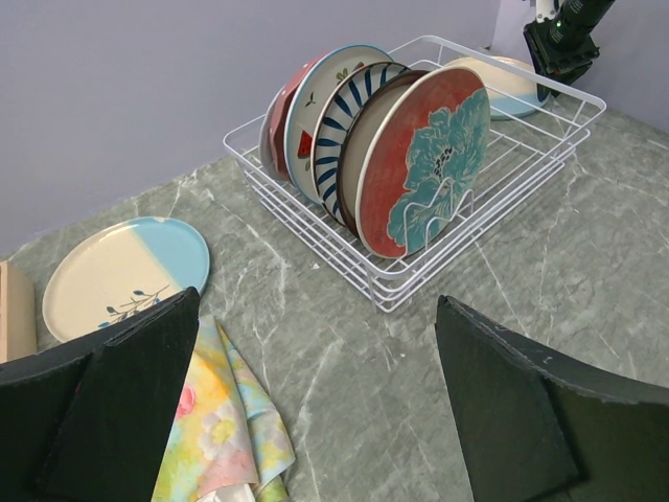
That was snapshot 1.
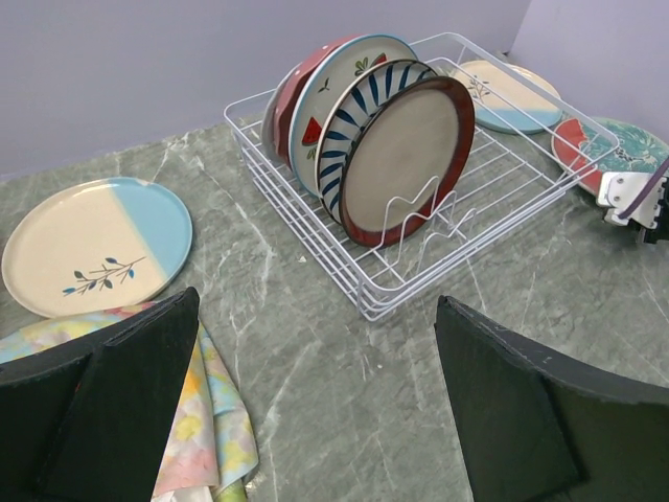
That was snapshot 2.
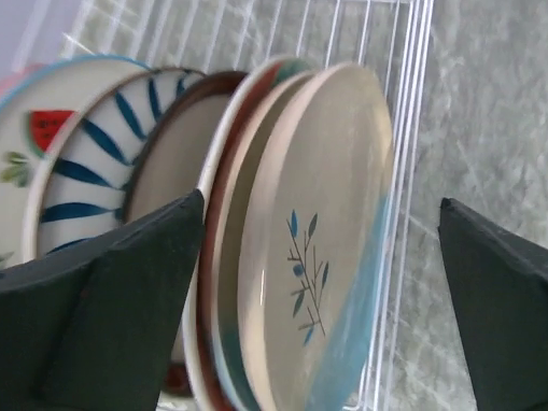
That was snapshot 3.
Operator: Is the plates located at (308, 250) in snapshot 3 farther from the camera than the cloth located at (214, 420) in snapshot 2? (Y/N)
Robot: N
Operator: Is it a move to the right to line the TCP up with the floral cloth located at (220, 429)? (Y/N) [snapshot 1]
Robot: N
